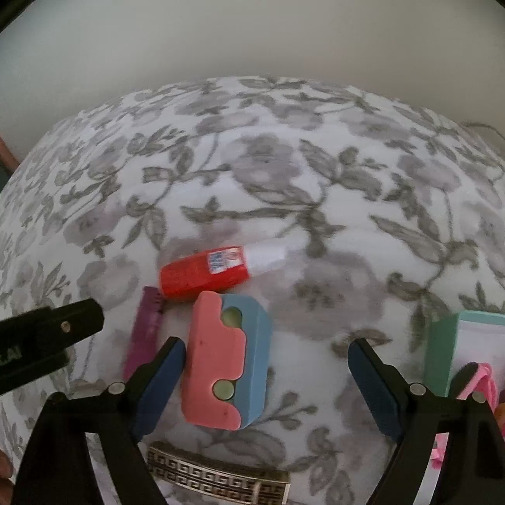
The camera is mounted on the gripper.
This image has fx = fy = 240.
Prompt: Please work out how wide the white cap located at (261, 256) is. (in cm) Leave out the unit.
Response: 1.8

Prompt: depth from camera for the white cap located at (261, 256)
(in cm) Leave out the unit.
Response: 13.6

Prompt: Camera distance of the mint-green tray, in cm? Leave out the unit.
Response: 10.3

Prompt: Give an estimate of the distance between the white cap located at (261, 256) and the mint-green tray located at (443, 332). (in cm) Leave out the unit.
Response: 11.4

Prompt: What is the true length of the white cap located at (261, 256), not its size in pixels, in cm? Leave out the unit.
Response: 2.6

